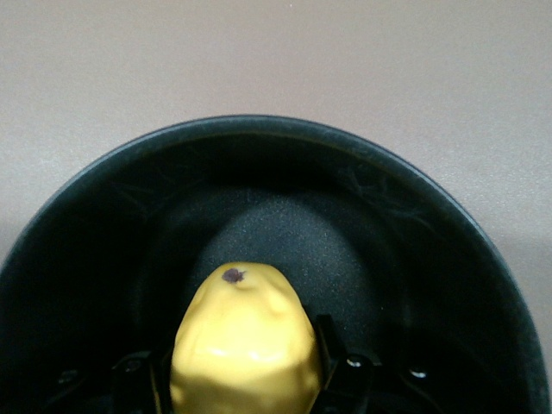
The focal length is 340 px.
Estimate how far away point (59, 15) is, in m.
0.193
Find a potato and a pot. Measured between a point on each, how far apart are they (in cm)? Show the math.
Potato: pixel (245, 345), depth ≈ 12.5 cm
Pot: pixel (260, 128), depth ≈ 8.9 cm
Gap across the image ≈ 7.3 cm
Depth gap = 12.5 - 8.9 = 3.6 cm
Distance = √(gap across the image² + depth gap²) = √(7.3² + 3.6²) = 8.1 cm
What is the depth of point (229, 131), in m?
0.091
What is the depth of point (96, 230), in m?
0.127
